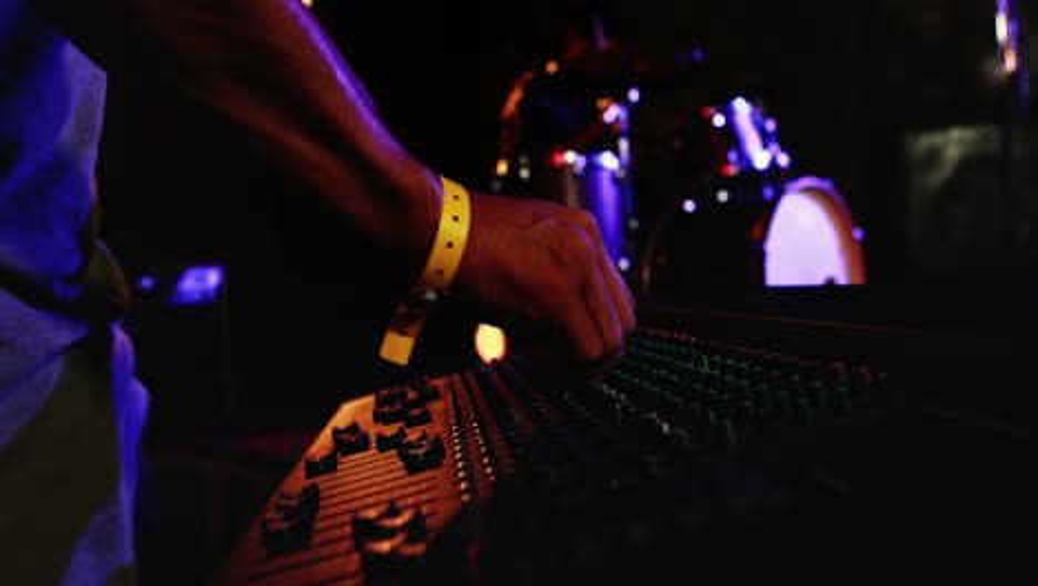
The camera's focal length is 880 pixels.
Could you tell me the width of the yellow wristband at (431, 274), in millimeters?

approx. 19 mm

